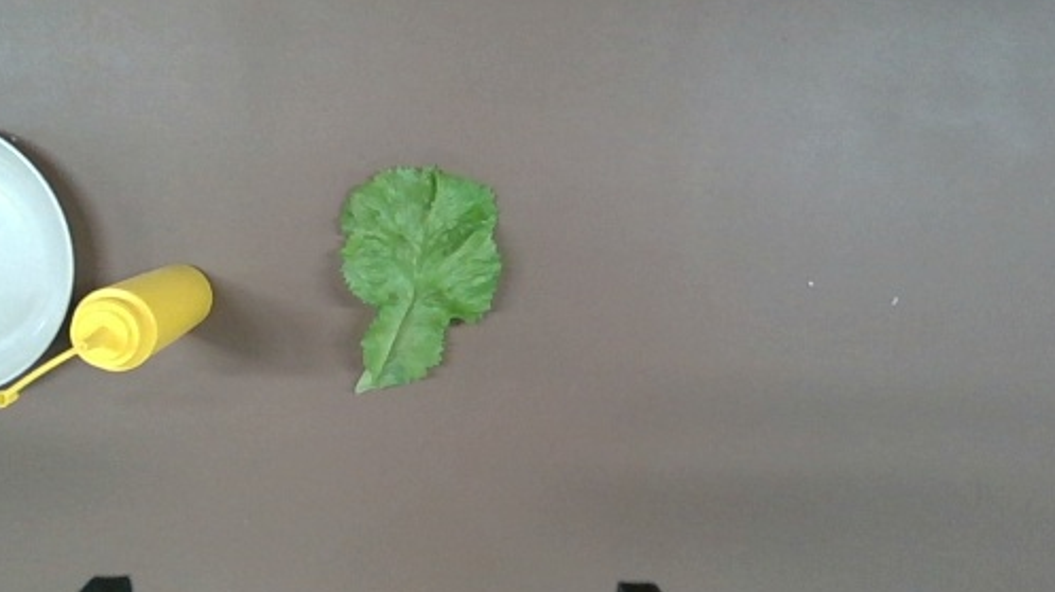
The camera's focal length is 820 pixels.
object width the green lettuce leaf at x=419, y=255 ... 10.5 cm.
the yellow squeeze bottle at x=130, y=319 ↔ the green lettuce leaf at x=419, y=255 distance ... 20.3 cm.
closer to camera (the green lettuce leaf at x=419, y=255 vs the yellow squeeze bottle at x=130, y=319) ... The yellow squeeze bottle.
